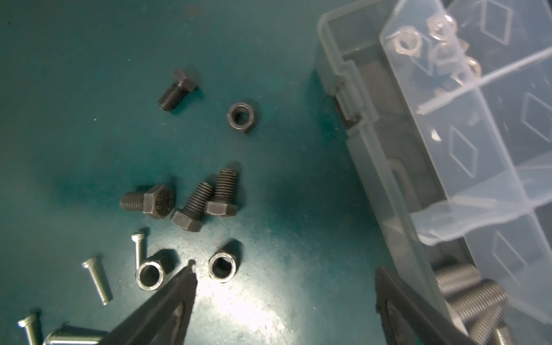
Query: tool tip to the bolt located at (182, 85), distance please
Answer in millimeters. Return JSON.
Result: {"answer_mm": 149}
